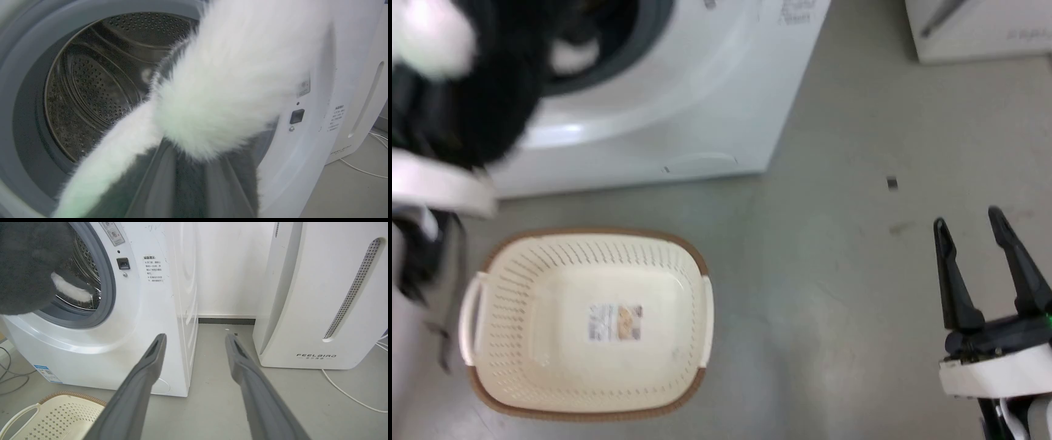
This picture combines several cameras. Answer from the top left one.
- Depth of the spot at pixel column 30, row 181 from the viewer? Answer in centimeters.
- The spot at pixel column 30, row 181 sits about 15.0 cm away.
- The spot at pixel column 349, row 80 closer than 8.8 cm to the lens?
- No.
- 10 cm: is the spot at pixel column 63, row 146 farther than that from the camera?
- Yes.
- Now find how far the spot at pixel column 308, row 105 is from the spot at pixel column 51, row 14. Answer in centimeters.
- Best guess: 32.2 cm.
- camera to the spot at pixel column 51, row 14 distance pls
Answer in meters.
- Roughly 0.107 m.
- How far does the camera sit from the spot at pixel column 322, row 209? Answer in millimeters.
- The camera is 529 mm from the spot at pixel column 322, row 209.
